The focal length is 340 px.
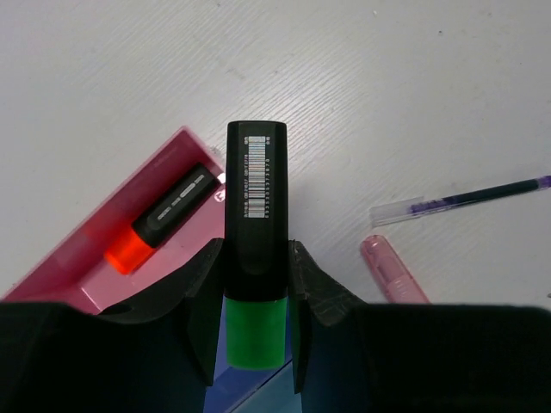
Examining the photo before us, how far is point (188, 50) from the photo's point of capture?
27.5 centimetres

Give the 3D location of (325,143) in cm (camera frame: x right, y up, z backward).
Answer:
(4.6, 5.3, -27.1)

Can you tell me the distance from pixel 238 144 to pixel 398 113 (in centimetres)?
18.4

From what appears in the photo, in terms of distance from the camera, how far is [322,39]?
270mm

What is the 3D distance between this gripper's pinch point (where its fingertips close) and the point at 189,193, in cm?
12.5

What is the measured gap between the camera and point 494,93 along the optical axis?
10.38 inches

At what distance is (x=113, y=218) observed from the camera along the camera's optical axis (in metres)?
0.23

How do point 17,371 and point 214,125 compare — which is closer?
point 17,371

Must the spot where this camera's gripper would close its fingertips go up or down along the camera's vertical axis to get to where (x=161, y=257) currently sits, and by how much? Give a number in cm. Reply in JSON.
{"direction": "down", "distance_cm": 2.2}

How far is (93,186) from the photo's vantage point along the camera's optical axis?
11.04 inches

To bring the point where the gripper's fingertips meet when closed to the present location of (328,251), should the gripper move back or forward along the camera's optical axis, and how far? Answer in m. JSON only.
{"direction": "forward", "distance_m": 0.122}

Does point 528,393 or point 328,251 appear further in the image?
point 328,251

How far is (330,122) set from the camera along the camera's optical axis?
27.0cm

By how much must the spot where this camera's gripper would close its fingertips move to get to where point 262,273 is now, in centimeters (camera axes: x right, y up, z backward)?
(0.3, -0.8, 1.7)

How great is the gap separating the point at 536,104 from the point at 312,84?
0.577 ft

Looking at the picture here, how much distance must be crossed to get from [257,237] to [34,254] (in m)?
0.25

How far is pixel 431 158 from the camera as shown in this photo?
26.7 cm

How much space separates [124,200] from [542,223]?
314mm

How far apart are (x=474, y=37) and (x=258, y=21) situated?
0.17m

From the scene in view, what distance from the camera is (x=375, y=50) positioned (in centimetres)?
26.8

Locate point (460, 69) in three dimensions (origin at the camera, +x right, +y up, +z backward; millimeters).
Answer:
(151, 111, -265)

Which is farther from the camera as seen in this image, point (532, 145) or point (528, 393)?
point (532, 145)

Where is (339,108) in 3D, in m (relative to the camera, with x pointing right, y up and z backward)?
(0.057, 0.081, -0.270)

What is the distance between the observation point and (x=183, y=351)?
0.163ft

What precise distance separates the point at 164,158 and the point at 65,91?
141mm
